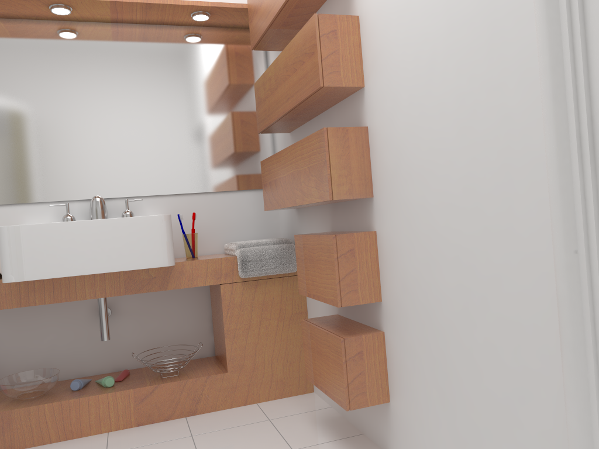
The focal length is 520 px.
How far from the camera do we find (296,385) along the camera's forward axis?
2.53m

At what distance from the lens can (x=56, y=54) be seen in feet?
8.33

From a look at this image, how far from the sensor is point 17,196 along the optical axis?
2474 millimetres

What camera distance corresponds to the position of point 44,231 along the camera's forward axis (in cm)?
202

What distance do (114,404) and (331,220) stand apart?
124 cm

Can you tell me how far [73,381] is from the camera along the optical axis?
92.1 inches

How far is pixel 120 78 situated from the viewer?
2632mm

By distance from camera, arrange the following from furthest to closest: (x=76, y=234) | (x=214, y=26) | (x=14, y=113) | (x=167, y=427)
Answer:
(x=214, y=26) > (x=14, y=113) > (x=167, y=427) > (x=76, y=234)

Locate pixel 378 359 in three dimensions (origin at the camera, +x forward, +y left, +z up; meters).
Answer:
(1.78, -0.27, -0.46)

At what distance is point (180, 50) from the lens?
273 centimetres

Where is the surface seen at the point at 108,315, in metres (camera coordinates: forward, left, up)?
(2.48, 0.91, -0.44)

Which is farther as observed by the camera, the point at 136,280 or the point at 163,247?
the point at 136,280

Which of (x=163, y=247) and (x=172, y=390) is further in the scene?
(x=172, y=390)

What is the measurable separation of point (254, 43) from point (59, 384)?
1.87 m

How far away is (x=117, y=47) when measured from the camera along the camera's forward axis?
263 cm

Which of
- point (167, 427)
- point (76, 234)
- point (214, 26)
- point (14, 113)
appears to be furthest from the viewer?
point (214, 26)

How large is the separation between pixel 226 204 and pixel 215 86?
0.64 m

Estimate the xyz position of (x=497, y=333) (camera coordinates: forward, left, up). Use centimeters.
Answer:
(123, -47, -26)

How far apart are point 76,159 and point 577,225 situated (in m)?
2.30

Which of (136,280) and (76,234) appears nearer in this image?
(76,234)

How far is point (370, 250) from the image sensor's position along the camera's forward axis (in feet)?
5.84

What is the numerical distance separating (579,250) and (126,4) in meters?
2.26

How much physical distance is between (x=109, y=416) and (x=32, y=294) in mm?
620
